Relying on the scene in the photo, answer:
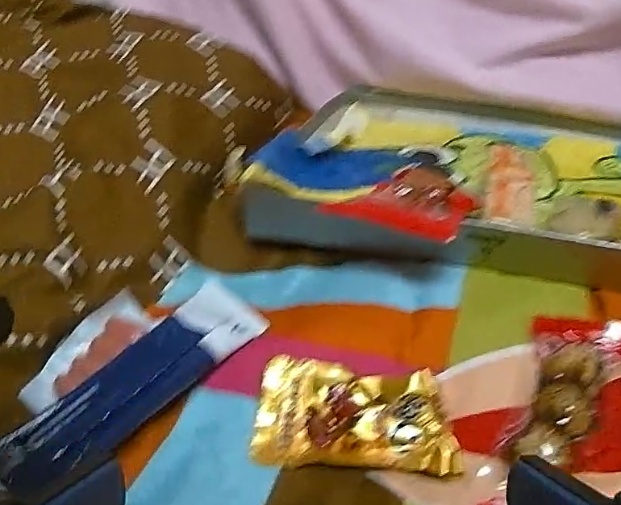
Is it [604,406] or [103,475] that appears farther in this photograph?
[604,406]

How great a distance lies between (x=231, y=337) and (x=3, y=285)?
150mm

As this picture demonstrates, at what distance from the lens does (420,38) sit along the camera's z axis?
55.9cm

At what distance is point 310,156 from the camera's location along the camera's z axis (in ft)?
1.654

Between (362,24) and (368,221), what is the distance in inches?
11.14

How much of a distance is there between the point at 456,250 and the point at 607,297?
0.328ft

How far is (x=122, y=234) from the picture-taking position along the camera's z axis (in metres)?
0.400

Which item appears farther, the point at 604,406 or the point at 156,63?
the point at 156,63

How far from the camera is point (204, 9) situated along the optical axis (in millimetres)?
608

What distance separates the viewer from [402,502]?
0.253 metres

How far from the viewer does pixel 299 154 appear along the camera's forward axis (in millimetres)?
492

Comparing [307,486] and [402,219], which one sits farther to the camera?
[402,219]

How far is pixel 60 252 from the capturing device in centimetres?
36.6

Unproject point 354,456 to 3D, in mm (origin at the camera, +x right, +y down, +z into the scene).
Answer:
(22, 99, 280)

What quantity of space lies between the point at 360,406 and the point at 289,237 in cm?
14.9

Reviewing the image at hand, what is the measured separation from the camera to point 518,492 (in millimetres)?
115

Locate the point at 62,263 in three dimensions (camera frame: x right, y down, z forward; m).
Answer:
(-0.160, 0.005, 0.363)

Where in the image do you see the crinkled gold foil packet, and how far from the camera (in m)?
[352,426], 0.291 m
